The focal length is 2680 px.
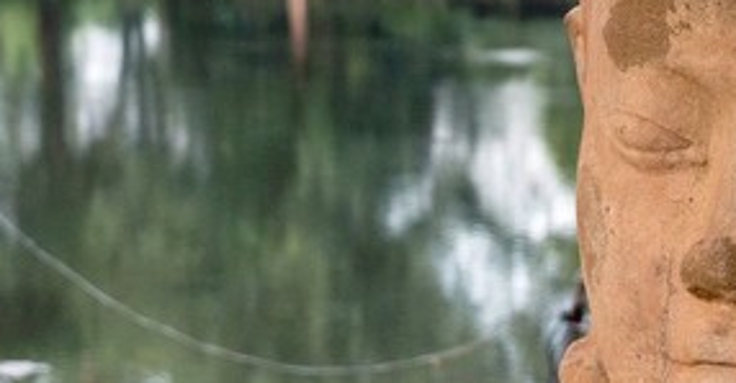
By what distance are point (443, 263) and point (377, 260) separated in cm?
36

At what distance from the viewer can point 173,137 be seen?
17.4 meters

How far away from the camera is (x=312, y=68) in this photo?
21.2 metres

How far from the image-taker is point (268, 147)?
16.7 metres

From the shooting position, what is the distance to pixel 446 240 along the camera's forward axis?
13248mm

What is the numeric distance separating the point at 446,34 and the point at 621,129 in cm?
2123

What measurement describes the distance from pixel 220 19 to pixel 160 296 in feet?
46.4

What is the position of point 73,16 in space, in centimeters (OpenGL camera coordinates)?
(-284, 169, -2621)

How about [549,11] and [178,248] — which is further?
[549,11]

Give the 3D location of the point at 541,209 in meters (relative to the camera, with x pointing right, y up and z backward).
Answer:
(0.91, -0.09, -14.01)

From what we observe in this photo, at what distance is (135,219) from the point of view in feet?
46.4

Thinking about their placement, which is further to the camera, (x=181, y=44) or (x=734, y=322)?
(x=181, y=44)

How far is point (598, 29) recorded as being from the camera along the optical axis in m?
2.88

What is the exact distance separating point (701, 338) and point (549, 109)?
49.4 ft

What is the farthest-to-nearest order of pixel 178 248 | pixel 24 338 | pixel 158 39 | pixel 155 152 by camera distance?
pixel 158 39 > pixel 155 152 > pixel 178 248 > pixel 24 338

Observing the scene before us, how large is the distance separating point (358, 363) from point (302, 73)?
10.6 meters

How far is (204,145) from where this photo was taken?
16961mm

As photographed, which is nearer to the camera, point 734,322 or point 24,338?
point 734,322

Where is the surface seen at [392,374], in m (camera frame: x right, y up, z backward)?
(0.09, -0.69, -10.13)

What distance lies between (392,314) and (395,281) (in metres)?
0.81

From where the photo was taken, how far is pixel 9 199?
580 inches

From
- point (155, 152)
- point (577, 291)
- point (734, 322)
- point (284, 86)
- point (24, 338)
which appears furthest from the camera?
point (284, 86)

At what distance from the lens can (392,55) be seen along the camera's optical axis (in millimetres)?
22074
